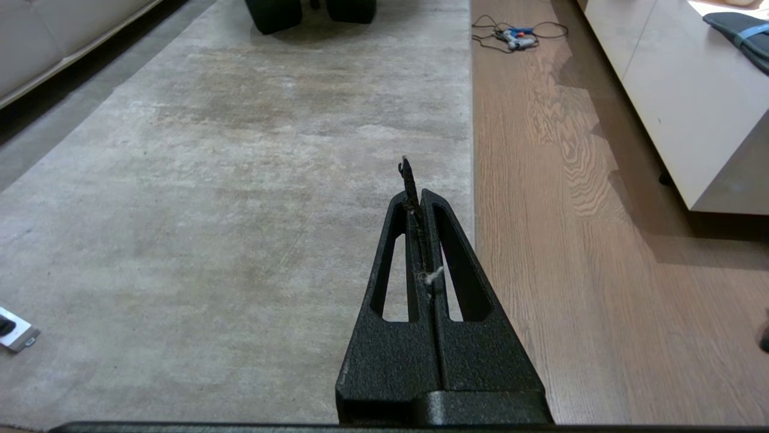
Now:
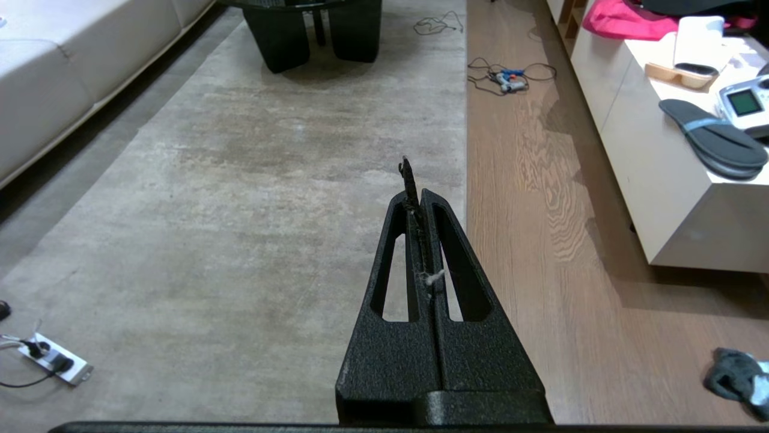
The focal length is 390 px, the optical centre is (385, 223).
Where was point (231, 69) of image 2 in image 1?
[218, 31]
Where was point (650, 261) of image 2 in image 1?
[690, 207]
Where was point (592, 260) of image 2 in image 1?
[618, 213]
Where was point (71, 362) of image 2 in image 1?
[12, 324]
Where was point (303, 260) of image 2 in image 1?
[288, 216]
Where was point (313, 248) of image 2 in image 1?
[300, 203]
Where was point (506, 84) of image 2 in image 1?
[514, 41]
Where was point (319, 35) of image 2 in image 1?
[313, 0]
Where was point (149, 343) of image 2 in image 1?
[108, 305]
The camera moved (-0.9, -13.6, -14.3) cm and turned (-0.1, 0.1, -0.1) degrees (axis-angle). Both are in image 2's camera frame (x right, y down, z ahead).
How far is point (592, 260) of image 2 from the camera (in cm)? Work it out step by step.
In image 1: (618, 213)
Lens distortion: small
Without the rotation = (618, 213) rotated by (0.1, -0.1, 0.1) degrees = (617, 213)
Shift in y = 213 - 260 = -47 px
Pixels from centre = 213 - 223 = -10 px
Depth = (focal length * move down - pixels from centre * move ahead) / shift = (390 * (-13.6) - (-10) * (-14.3)) / (-47) = (-5304 - 143) / (-47) = -5447 / (-47) = 115.9 cm
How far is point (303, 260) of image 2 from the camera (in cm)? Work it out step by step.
In image 1: (288, 216)
Lens distortion: small
Without the rotation = (288, 216) rotated by (0.1, -0.1, 0.1) degrees = (287, 215)
Shift in y = 215 - 260 = -45 px
Pixels from centre = 215 - 223 = -8 px
Depth = (focal length * move down - pixels from centre * move ahead) / shift = (390 * (-13.6) - (-8) * (-14.3)) / (-45) = (-5304 - 114.4) / (-45) = -5418.4 / (-45) = 120.4 cm
